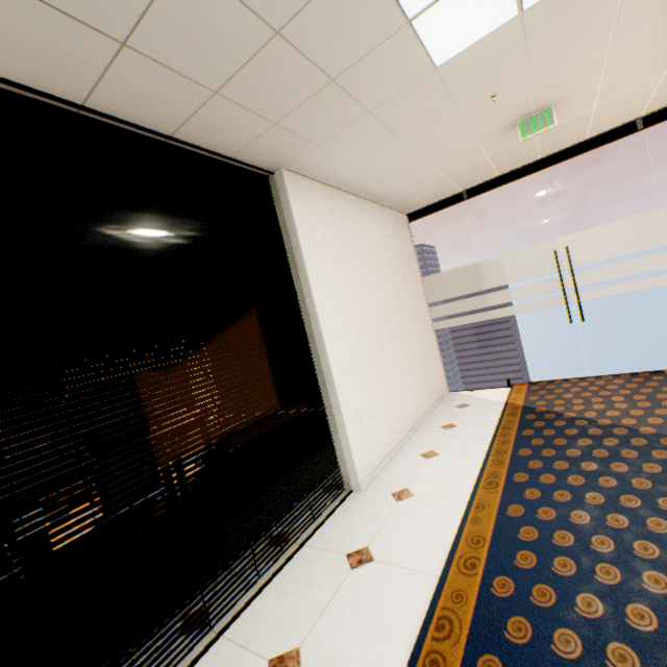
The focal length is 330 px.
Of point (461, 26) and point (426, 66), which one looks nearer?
point (461, 26)

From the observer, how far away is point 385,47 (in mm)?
1903

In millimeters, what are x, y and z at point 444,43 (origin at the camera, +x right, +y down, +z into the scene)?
(659, -1724, 1981)

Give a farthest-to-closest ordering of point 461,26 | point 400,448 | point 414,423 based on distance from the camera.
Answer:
point 414,423
point 400,448
point 461,26

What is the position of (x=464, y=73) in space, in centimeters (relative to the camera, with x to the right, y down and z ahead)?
(90, -179, 230)

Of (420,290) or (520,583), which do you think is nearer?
(520,583)

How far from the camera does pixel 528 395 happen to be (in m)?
4.42

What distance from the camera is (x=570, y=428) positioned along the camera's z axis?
323cm

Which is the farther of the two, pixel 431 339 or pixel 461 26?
pixel 431 339

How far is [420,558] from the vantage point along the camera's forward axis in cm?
207

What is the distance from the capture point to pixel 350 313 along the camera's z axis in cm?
348

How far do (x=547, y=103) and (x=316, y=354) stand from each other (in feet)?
10.1

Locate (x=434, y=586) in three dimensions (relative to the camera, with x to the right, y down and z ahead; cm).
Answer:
(56, 140, 185)

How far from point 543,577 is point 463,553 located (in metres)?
0.42

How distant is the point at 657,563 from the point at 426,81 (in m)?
3.09

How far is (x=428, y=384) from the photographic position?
4898 millimetres

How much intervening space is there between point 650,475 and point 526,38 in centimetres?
301

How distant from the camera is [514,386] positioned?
496 cm

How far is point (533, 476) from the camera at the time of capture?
261cm

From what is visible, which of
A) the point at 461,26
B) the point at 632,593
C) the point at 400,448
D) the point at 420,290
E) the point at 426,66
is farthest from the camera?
the point at 420,290

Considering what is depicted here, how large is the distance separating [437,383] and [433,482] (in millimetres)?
2459

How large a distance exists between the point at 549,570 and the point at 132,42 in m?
3.30

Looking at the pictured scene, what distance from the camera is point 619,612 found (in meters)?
1.47
